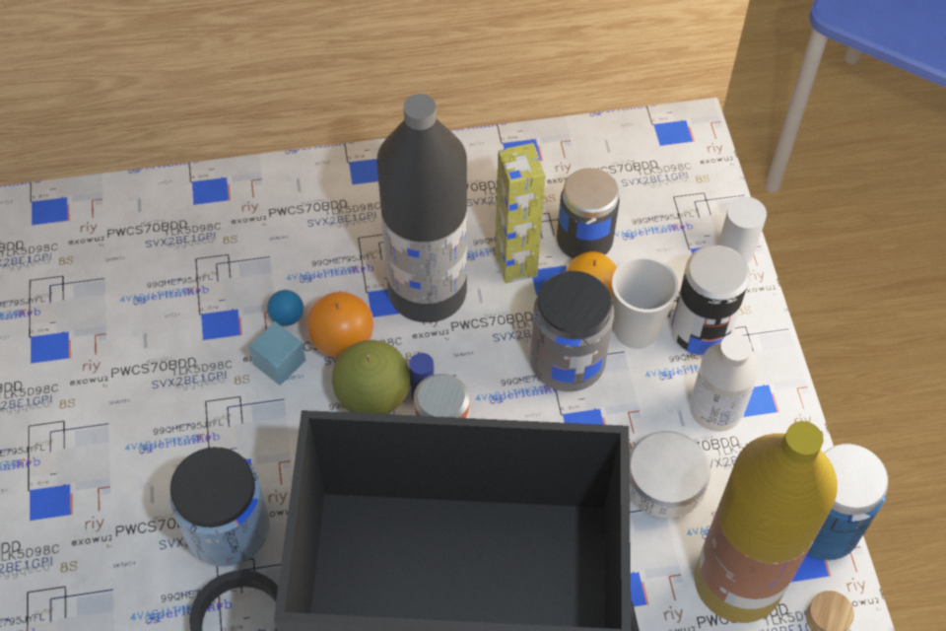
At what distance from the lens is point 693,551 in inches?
54.12

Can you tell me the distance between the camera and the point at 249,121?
1.585 meters

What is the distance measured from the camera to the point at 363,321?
1.450 meters

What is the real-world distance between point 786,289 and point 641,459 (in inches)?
47.57

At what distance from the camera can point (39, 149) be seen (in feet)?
5.140

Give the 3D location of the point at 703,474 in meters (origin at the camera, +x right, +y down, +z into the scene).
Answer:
(0.230, 0.159, 1.381)

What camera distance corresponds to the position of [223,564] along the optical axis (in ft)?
4.440

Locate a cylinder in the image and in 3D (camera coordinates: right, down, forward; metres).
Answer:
(743, 226), at (0.292, -0.096, 1.491)

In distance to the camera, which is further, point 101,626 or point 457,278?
point 457,278

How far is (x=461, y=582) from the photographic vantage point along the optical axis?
135.4cm

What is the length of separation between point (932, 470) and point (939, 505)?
0.063 meters

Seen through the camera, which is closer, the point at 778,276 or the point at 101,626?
the point at 101,626

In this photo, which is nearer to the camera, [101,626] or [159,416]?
[101,626]

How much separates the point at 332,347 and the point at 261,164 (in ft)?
0.972

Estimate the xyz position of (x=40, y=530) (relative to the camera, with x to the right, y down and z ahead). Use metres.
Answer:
(-0.433, 0.216, 1.383)

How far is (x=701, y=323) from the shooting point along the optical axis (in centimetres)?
143.7

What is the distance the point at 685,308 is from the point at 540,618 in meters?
0.354

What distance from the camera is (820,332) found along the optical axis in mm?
2464
